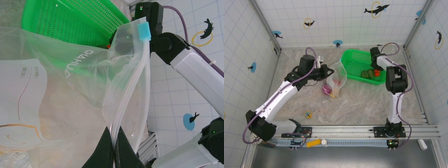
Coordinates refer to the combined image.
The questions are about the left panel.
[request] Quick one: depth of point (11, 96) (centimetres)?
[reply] 26.9 cm.
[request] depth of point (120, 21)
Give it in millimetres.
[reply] 492 mm.
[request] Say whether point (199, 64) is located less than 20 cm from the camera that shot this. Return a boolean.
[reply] False
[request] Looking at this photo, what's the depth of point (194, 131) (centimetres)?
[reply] 65.2 cm.
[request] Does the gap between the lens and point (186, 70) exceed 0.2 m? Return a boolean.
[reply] True
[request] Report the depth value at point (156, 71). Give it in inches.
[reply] 29.4 in.
